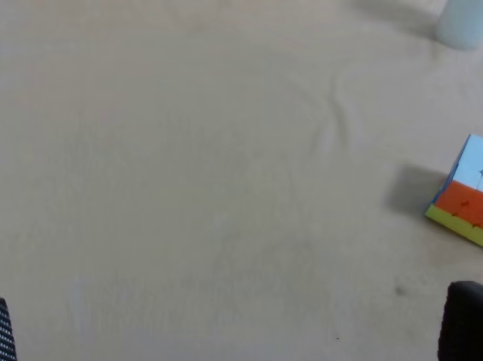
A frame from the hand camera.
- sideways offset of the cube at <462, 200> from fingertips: 19 cm to the right
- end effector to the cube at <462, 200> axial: 27 cm
